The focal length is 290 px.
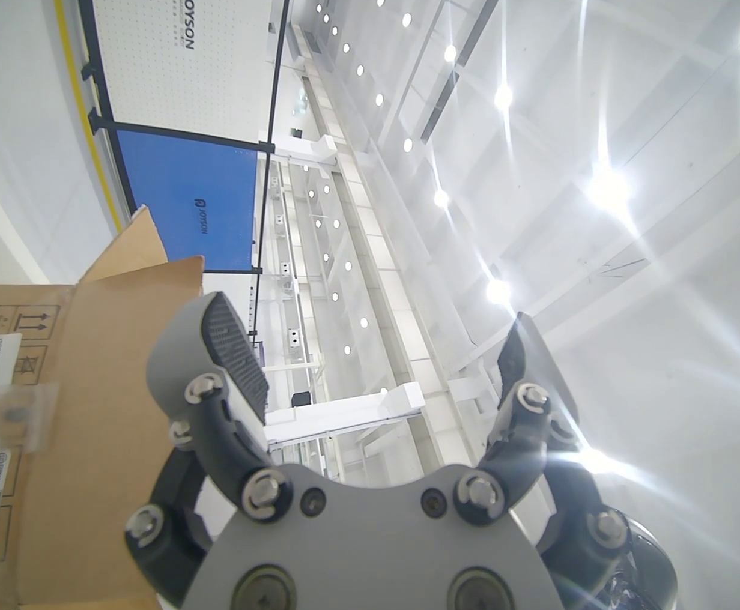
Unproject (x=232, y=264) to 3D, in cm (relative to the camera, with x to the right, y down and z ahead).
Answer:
(-142.2, -42.2, 296.0)

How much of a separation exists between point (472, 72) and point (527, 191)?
9.054 ft

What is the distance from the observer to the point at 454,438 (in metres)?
6.381

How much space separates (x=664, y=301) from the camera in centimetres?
309.2

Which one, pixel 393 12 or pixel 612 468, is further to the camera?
pixel 393 12

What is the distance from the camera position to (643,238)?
334.5 centimetres

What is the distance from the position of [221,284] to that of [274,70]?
2153 millimetres

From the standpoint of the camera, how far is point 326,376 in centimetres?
815.5

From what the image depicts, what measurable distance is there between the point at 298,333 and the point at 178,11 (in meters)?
7.011

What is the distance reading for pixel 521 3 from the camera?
4119 mm

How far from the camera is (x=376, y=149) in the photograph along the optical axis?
7.947 m

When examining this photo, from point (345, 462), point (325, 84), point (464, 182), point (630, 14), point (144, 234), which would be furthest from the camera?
point (325, 84)

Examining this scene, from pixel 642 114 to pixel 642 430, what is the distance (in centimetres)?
394.8

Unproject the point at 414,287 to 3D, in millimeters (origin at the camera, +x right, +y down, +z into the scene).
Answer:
(1124, -444, 7138)

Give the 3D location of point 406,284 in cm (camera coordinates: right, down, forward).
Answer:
(95.3, -53.1, 731.6)

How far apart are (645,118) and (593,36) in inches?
55.72

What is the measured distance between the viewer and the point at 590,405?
3.932 meters

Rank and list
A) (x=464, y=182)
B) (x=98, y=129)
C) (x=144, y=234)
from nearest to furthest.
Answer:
(x=144, y=234) < (x=98, y=129) < (x=464, y=182)

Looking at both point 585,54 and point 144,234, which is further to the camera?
point 585,54

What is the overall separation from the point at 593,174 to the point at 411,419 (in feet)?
19.555

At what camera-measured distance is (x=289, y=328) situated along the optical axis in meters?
7.909

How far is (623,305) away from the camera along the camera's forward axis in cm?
348.6

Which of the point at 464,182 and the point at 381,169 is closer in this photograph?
the point at 464,182
